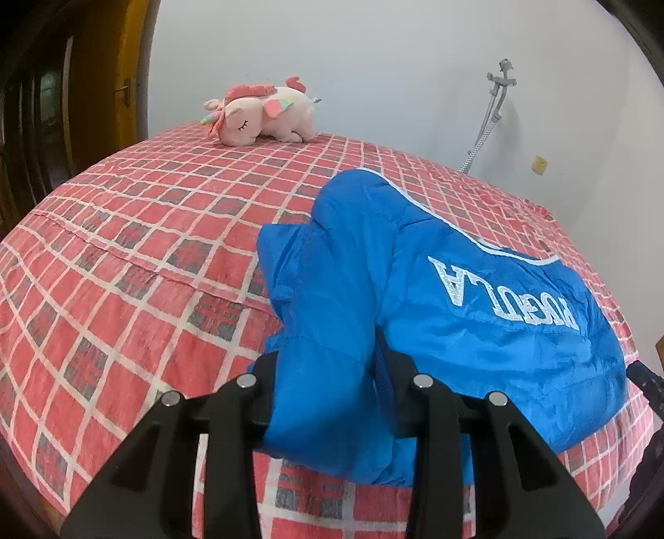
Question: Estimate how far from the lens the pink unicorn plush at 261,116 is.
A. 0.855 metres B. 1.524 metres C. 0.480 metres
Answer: C

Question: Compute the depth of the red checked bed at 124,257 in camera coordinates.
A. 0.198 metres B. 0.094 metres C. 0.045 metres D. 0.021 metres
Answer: A

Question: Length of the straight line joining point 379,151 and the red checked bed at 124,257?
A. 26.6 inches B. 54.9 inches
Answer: A

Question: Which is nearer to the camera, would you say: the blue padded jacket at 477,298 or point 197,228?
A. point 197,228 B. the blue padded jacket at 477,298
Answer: B

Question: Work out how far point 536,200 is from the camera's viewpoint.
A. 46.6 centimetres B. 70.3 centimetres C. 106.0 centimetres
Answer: C

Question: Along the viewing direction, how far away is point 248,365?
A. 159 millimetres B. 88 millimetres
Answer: A

